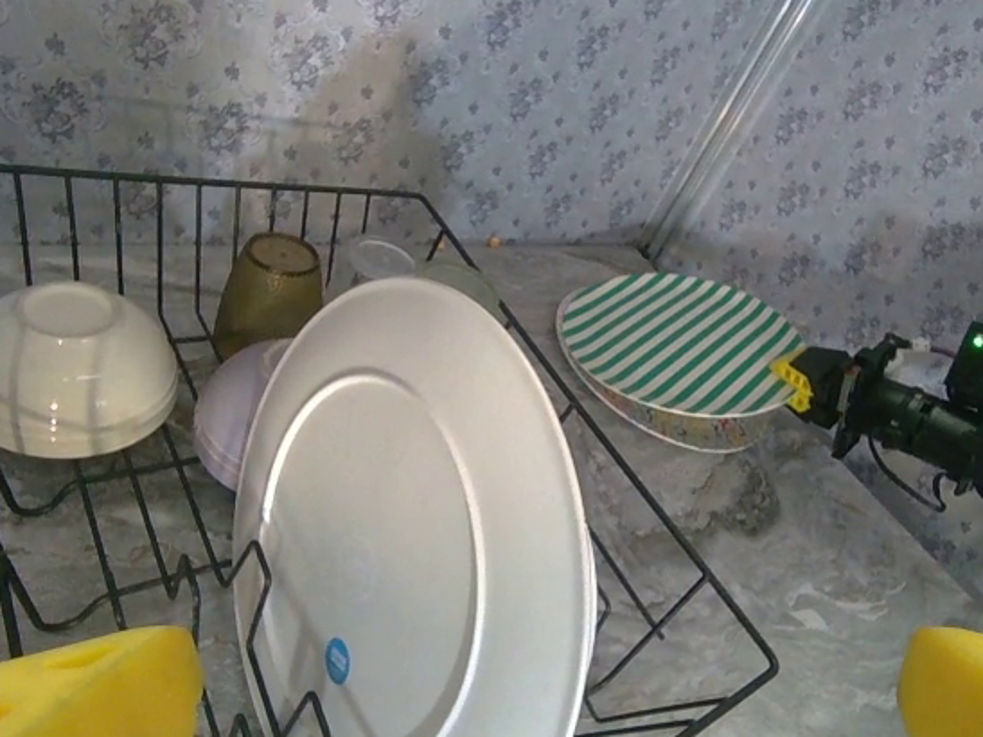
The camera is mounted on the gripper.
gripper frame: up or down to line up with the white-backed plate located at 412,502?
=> down
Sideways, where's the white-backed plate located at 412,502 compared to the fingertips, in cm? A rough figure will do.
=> 5 cm left
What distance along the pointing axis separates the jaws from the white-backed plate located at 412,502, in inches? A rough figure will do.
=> roughly 7 in
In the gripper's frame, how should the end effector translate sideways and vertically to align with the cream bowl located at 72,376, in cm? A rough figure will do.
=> 26 cm left, 8 cm down
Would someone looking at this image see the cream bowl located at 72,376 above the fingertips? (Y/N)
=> Y
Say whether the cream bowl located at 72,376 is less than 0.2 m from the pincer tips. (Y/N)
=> N
